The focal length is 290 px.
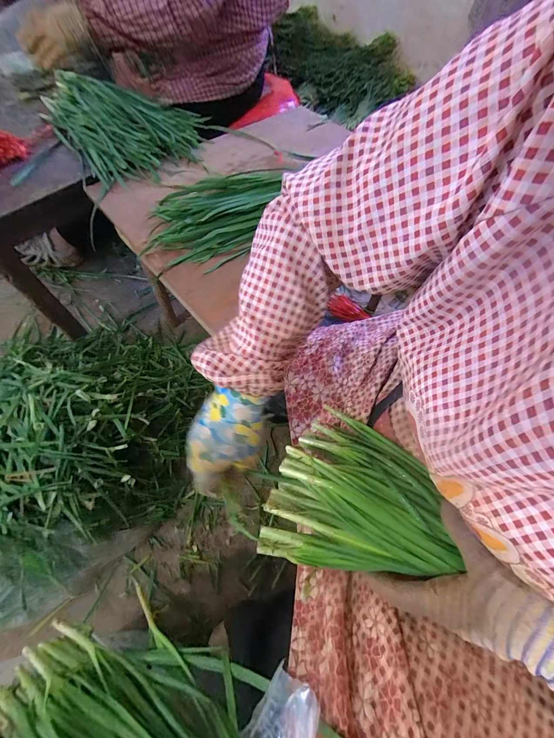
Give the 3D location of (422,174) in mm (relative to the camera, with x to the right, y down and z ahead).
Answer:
(91, -122, 184)

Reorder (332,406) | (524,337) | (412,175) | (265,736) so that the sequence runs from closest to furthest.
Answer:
(524,337), (412,175), (265,736), (332,406)

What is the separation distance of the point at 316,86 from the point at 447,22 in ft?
1.799

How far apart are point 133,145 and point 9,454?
2.010 ft

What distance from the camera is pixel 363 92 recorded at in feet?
3.827

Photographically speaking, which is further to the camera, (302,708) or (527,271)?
(302,708)

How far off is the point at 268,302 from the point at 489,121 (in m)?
0.181

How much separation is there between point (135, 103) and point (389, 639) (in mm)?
929

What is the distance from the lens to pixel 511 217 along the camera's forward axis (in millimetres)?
149

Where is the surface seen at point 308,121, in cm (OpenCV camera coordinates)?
(7.3, -57.2, 67.6)

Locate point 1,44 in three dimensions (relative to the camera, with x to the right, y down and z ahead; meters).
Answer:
(-0.774, -0.914, 0.823)

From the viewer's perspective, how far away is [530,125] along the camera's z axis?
0.147 meters

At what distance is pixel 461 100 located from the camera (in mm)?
162

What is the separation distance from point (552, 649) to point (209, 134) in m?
0.908

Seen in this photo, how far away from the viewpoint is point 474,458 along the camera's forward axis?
6.48 inches

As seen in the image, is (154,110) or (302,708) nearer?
(302,708)

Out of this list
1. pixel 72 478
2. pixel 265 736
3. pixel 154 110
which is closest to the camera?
pixel 265 736

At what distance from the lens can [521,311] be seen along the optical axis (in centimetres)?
17.1

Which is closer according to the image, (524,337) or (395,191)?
(524,337)

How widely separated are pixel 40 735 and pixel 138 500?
1.273ft

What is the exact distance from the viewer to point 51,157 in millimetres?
571

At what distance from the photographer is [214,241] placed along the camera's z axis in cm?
48.6

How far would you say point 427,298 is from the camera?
225mm
